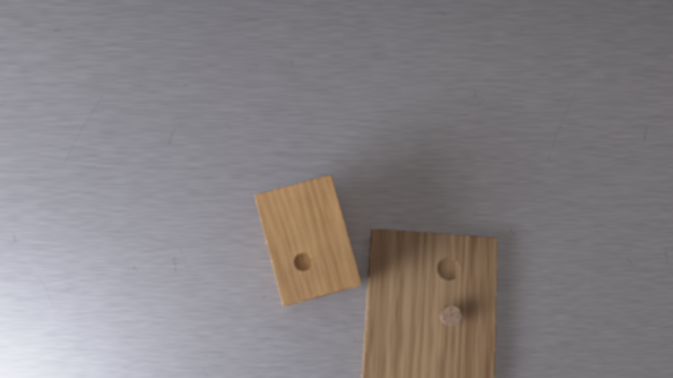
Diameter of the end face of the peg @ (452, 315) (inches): 0.5 in
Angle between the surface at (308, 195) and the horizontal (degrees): 0°
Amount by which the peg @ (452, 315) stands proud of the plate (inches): 0.4 in
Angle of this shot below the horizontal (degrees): 79°
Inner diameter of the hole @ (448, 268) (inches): 0.6 in
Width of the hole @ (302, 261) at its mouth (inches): 0.4 in
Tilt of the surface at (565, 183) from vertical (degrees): 90°
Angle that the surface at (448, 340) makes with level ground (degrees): 0°
